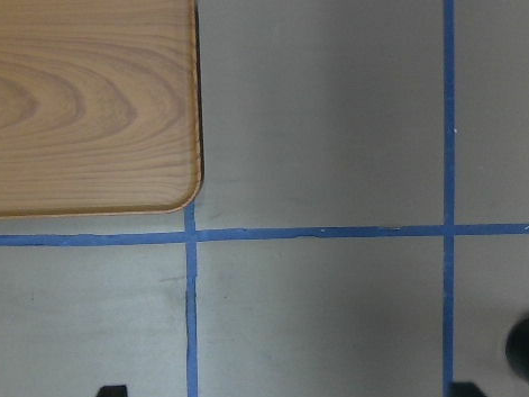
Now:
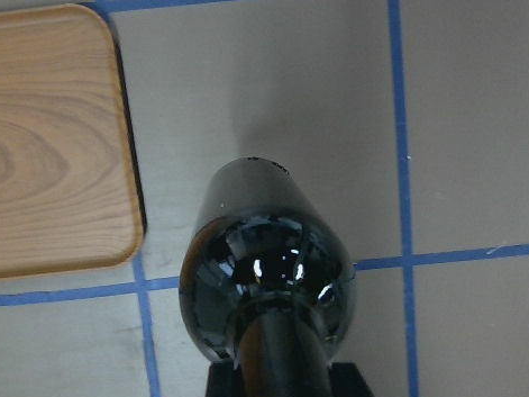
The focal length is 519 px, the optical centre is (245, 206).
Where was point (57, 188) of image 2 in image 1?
[123, 133]
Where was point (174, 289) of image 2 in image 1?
[223, 241]
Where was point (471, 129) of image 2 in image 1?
[513, 111]
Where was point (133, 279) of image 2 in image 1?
[183, 229]
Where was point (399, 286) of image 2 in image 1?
[440, 256]
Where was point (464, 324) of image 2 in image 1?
[501, 300]
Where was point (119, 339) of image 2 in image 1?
[164, 288]
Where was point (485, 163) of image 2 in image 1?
[525, 144]
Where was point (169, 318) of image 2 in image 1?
[214, 271]
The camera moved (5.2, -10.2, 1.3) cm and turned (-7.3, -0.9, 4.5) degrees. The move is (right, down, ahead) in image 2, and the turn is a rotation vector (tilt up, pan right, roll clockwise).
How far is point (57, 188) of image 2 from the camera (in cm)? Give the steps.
Same point in image 1: (123, 133)
Lens distortion: small
Without the rotation = (123, 133) rotated by (7.3, 0.9, -4.5) degrees = (121, 74)
Parallax in y = 74 - 188 = -114 px
Pixels from centre = 74 - 206 = -132 px
Depth = (focal length × move down - pixels from centre × move ahead) / parallax = (519 × (-10.2) - (-132) × 1.3) / (-114) = (-5293.8 - (-171.6)) / (-114) = -5122.2 / (-114) = 44.9 cm
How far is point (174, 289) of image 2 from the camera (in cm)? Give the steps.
Same point in image 1: (223, 241)
Lens distortion: small
Without the rotation = (223, 241) rotated by (7.3, 0.9, -4.5) degrees = (231, 176)
Parallax in y = 176 - 289 = -113 px
Pixels from centre = 176 - 206 = -30 px
Depth = (focal length × move down - pixels from centre × move ahead) / parallax = (519 × (-10.2) - (-30) × 1.3) / (-113) = (-5293.8 - (-39)) / (-113) = -5254.8 / (-113) = 46.5 cm
